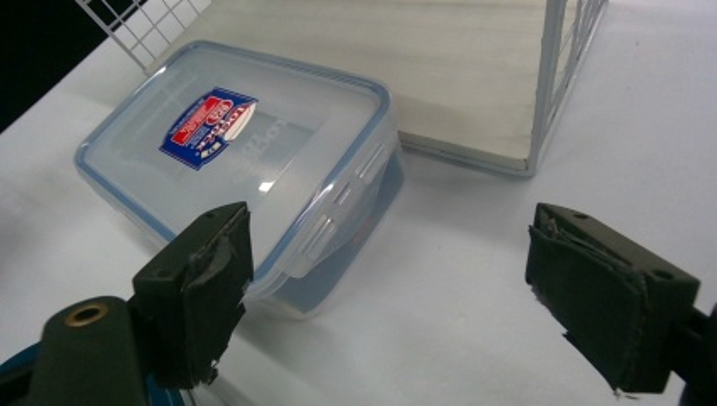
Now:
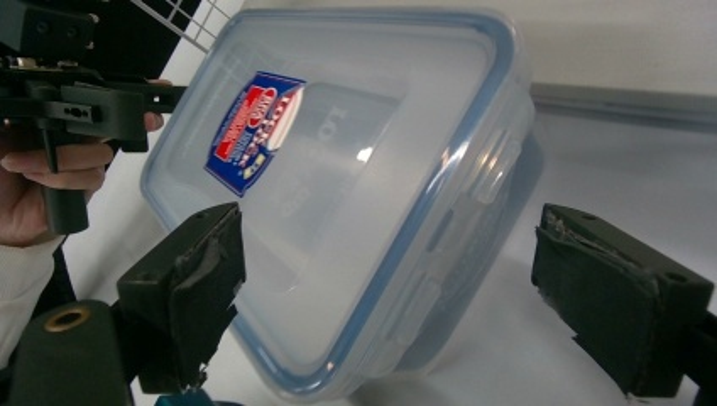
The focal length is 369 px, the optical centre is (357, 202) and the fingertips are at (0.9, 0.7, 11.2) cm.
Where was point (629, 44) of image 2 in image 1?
[453, 119]
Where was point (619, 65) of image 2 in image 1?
[447, 129]
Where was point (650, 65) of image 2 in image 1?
[462, 132]
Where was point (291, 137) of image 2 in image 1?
[244, 134]
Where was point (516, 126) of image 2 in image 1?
[387, 142]
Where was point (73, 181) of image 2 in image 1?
out of view
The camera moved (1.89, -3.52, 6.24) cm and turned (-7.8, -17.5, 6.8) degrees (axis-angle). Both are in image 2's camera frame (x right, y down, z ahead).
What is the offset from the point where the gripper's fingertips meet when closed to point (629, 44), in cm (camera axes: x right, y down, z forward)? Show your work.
In image 1: (453, 119)
Lens distortion: too large to triangulate
Estimated depth ≈ 12.7 cm
Right of the camera ≈ 9.5 cm
Down from the camera ≈ -5.5 cm
From the fingertips = (right, down, depth) - fingertips = (9.5, -5.5, 12.7) - (0.9, 0.7, 11.2) = (8.6, -6.2, 1.5) cm
Between the fingers? no
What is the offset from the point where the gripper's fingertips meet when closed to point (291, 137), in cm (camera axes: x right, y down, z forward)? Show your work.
In image 1: (244, 134)
Lens distortion: small
Corrected for the turn = (244, 134) rotated by (7.8, 17.5, -6.8) degrees = (348, 92)
Shift in x = 348 - 291 = 57 px
Pixels from centre = 348 - 357 = -9 px
Depth = (focal length · move right - pixels from centre · move ahead) / shift = (369 · 1.89 - (-9) · 6.24) / 57 = (697.41 - (-56.16)) / 57 = 753.57 / 57 = 13.2 cm
Right of the camera = (x - centre x) · depth / focal length = (291 - 357) · 13.2 / 369 = -2.4 cm
Down from the camera = (y - centre y) · depth / focal length = (137 - 202) · 13.2 / 369 = -2.3 cm
From the fingertips = (right, down, depth) - fingertips = (-2.4, -2.3, 13.2) - (0.9, 0.7, 11.2) = (-3.3, -3.0, 2.0) cm
Between the fingers? no
